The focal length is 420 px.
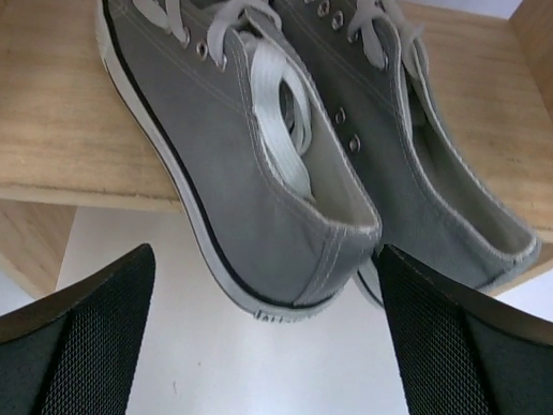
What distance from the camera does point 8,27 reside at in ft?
0.814

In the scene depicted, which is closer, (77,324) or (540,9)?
(77,324)

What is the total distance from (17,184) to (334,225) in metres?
0.162

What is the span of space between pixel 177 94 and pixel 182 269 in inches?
10.09

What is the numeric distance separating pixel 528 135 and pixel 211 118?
221mm

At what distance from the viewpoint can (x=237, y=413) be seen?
362 mm

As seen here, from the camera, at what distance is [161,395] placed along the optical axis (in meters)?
0.359

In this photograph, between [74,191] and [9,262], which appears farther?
[9,262]

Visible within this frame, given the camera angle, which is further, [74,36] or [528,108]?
[528,108]

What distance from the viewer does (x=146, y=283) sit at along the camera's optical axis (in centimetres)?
14.0

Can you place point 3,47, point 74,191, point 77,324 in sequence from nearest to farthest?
point 77,324 → point 74,191 → point 3,47

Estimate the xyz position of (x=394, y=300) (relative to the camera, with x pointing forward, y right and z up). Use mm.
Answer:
(134, 38, -30)

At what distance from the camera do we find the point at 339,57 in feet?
0.656

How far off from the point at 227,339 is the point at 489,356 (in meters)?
0.339

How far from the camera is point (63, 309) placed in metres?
0.090

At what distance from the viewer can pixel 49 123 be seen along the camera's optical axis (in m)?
0.222

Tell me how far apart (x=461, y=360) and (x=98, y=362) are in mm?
84

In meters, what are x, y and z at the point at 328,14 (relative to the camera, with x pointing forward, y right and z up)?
(0.211, 0.026, 0.097)

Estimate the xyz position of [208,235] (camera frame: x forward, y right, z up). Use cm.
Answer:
(17.7, -2.9, -1.2)

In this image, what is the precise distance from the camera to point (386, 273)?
0.144 m

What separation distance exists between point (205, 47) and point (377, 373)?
340 mm

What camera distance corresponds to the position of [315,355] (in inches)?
15.64

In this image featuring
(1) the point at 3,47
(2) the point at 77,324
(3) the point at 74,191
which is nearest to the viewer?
(2) the point at 77,324
